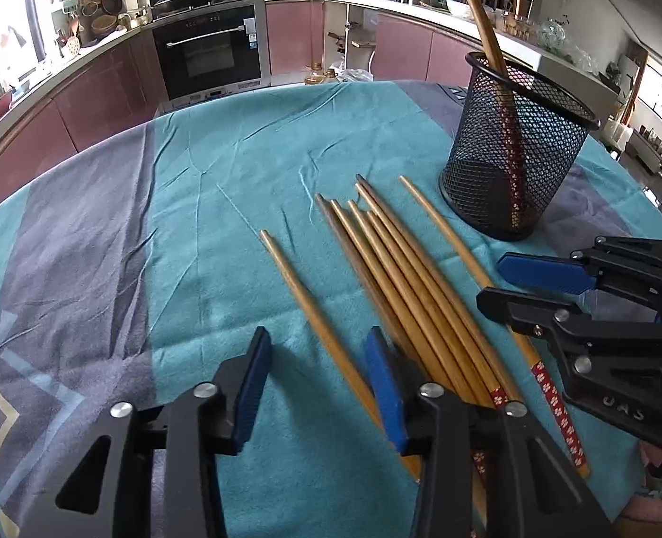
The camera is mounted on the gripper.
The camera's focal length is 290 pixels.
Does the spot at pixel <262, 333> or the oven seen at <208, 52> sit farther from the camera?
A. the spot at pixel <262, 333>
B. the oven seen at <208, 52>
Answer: B. the oven seen at <208, 52>
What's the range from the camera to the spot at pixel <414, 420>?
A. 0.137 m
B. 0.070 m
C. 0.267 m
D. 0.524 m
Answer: B. 0.070 m
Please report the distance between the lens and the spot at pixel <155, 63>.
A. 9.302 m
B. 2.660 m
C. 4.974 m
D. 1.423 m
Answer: D. 1.423 m
